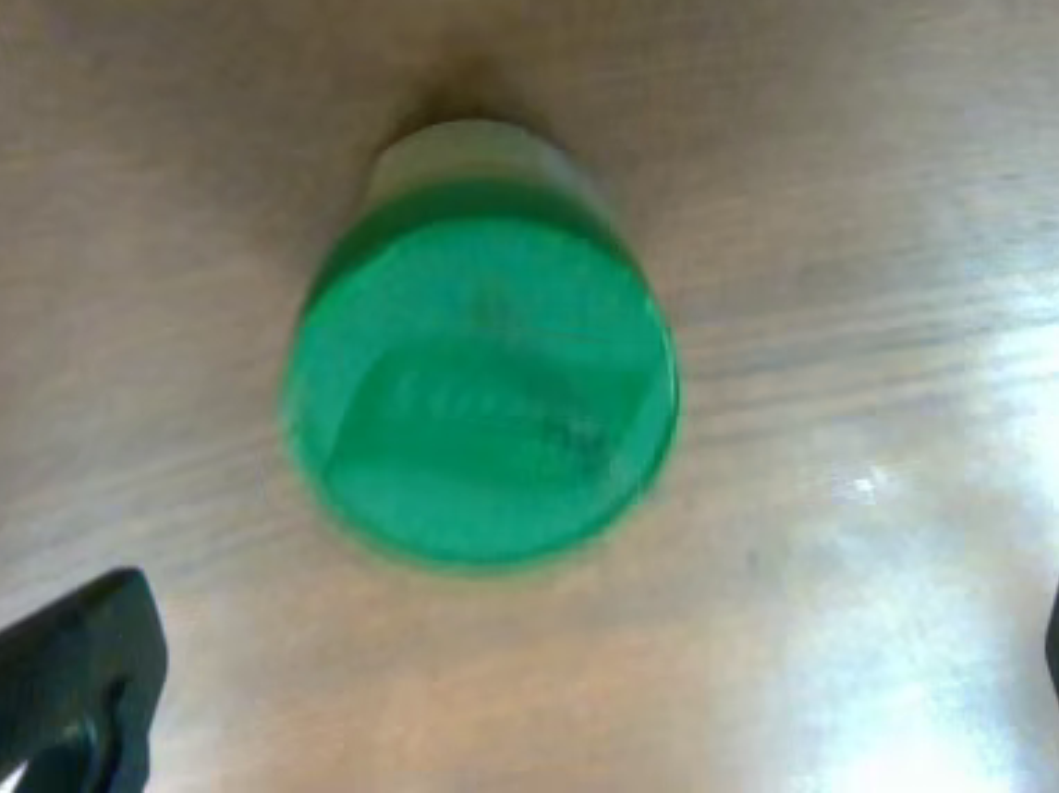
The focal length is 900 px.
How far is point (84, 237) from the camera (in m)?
0.203
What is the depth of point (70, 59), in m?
0.189
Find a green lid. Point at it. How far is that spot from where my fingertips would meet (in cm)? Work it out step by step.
Where the fingertips would meet: at (603, 615), depth ≈ 9.5 cm
Green lid: at (483, 364), depth ≈ 13.8 cm
Ahead = object depth − fingertip depth = 13.8 − 9.5 = 4.3 cm
Right of the fingertips ≈ -1.9 cm
Down from the fingertips ≈ -2.3 cm
Straight-line distance = √(ahead² + right² + down²) = √(4.3² + (-1.9)² + (-2.3)²) = 5.2 cm
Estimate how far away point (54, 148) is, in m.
0.195
